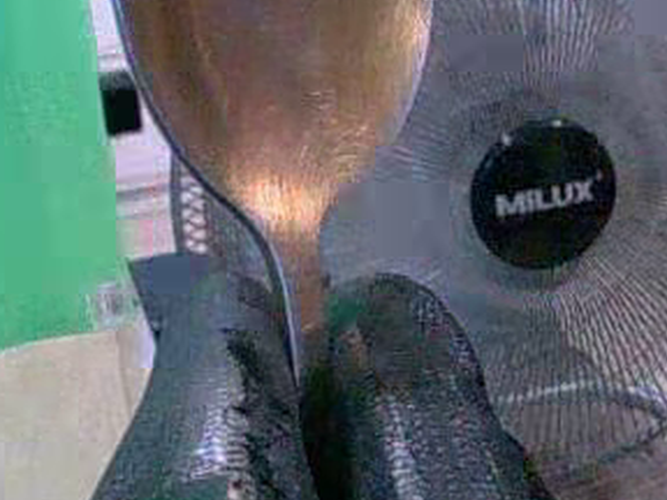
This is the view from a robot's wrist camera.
the spot at pixel (589, 130) distance from viewpoint (millimetres):
588
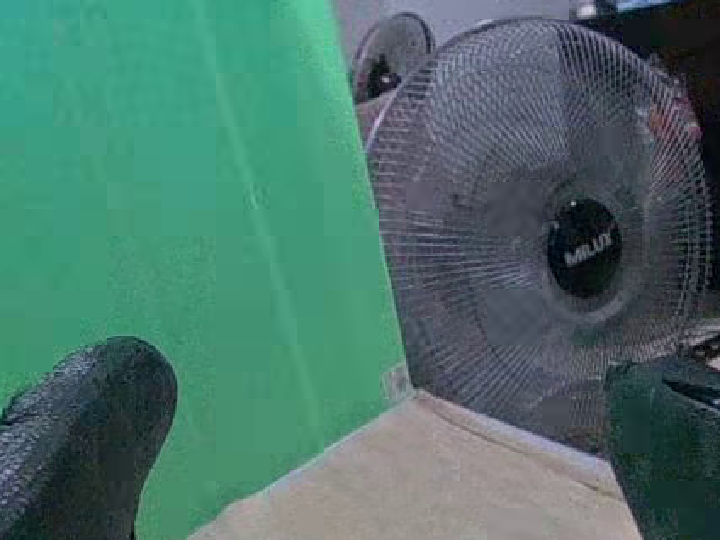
the spot at pixel (501, 382) distance from viewpoint (millimetres):
682
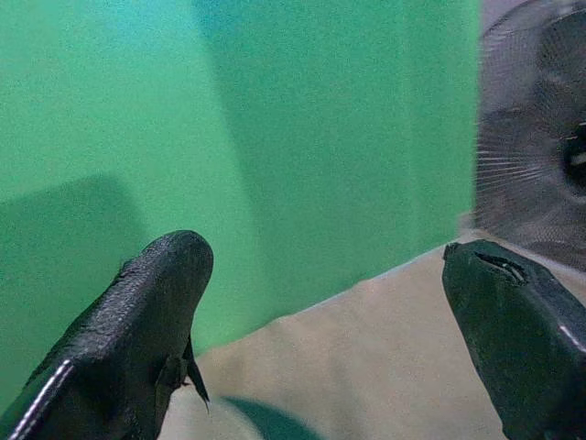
the spot at pixel (187, 137) distance from viewpoint (millimetres):
289
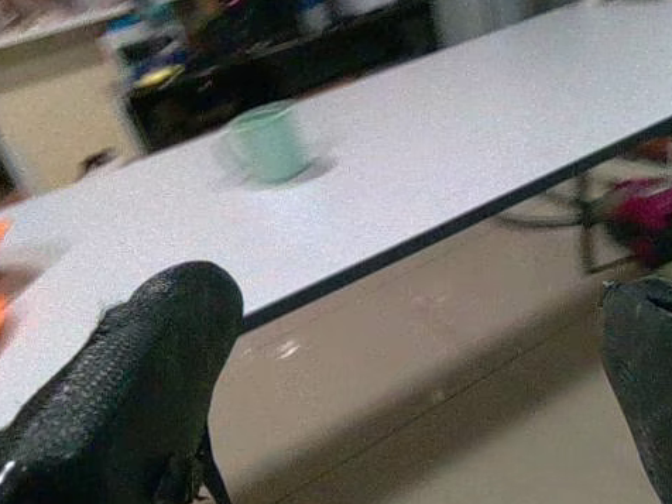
the spot at pixel (281, 300) distance from viewpoint (millimetres):
434
